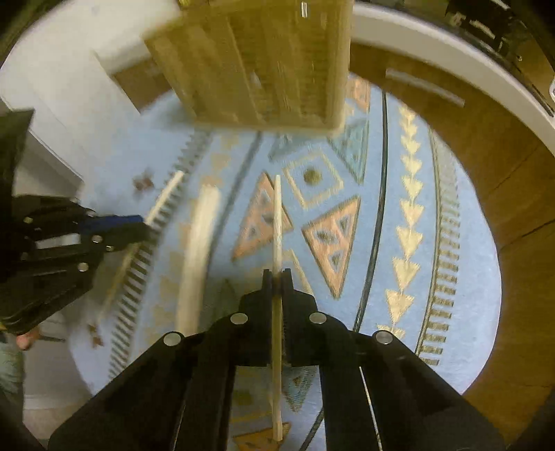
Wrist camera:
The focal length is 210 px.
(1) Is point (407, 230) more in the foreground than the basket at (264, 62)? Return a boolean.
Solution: false
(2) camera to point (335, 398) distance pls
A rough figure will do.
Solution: Looks like 4 centimeters.
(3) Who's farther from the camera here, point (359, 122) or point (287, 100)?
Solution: Point (359, 122) lies farther out.
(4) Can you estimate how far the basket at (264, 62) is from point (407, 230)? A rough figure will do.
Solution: The distance is about 19 centimeters.
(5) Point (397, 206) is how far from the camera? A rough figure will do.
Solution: Somewhere near 18 centimeters.
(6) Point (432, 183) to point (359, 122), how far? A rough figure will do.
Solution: Somewhere around 11 centimeters.
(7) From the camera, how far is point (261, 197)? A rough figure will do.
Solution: That's 20 centimeters.
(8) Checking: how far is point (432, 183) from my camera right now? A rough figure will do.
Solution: 18 centimeters.
